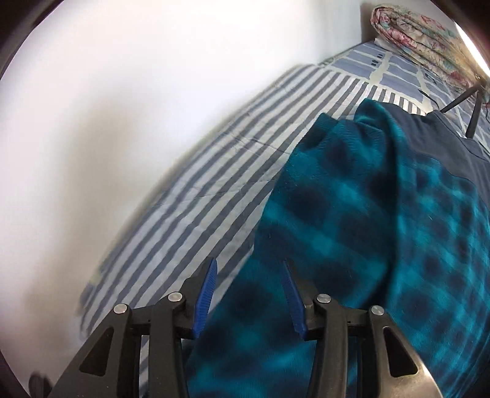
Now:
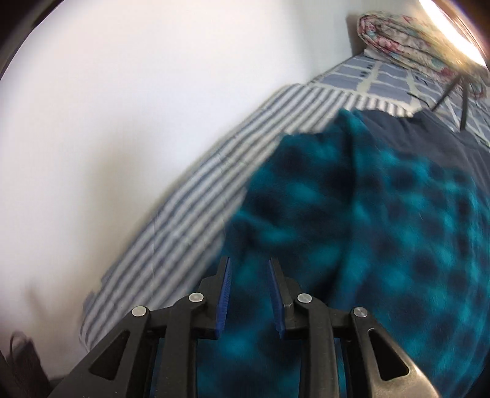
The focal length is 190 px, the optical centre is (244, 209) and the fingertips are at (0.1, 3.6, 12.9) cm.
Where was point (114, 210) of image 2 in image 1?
[111, 193]
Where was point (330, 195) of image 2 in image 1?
[365, 187]
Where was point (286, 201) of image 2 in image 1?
[317, 191]
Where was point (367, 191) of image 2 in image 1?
[404, 190]
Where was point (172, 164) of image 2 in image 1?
[176, 140]
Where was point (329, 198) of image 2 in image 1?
[365, 189]
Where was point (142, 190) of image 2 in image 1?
[142, 169]
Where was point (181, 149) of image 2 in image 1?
[186, 124]
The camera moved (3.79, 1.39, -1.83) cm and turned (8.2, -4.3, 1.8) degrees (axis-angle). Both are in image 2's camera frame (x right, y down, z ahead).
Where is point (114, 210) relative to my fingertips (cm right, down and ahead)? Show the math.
Same point in image 1: (111, 193)
Lens distortion: too large to triangulate
Depth by eye ~ 23.3 cm
Right of the camera ~ -19.4 cm
Down from the camera ~ 0.1 cm
From the fingertips = (right, down, depth) - fingertips = (-19.4, 0.1, 23.3) - (0.1, 3.6, 12.9) = (-19.5, -3.5, 10.4) cm
Would the fingertips close on that exact spot? no
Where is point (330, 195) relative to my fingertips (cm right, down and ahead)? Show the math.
Same point in image 1: (365, 187)
Lens distortion: too large to triangulate
Depth by eye ~ 17.8 cm
Right of the camera ~ 8.7 cm
Down from the camera ~ -1.4 cm
From the fingertips = (right, down, depth) - fingertips = (8.7, -1.4, 17.8) - (0.1, 3.6, 12.9) = (8.6, -5.0, 4.9) cm
Would the fingertips close on that exact spot? no
